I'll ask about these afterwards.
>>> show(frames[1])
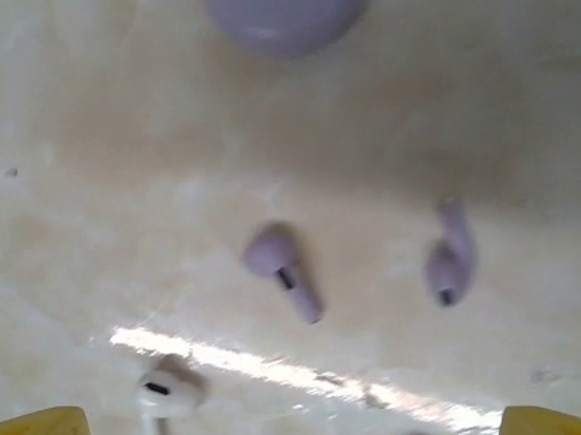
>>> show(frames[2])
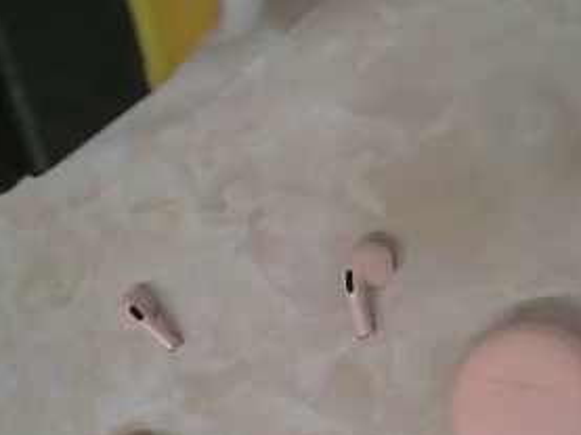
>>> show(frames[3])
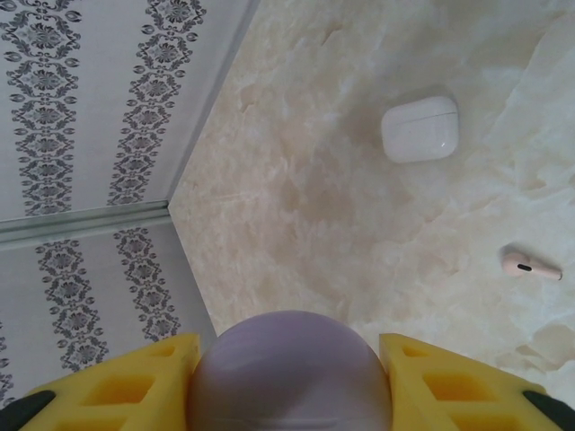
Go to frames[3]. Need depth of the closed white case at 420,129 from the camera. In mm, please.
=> around 258 millimeters
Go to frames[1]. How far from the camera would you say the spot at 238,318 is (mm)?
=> around 197 millimeters
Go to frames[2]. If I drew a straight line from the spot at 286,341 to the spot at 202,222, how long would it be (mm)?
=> around 66 millimeters
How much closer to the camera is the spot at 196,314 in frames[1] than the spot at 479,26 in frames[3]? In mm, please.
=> 34 millimeters
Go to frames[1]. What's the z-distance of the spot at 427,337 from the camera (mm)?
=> around 185 millimeters
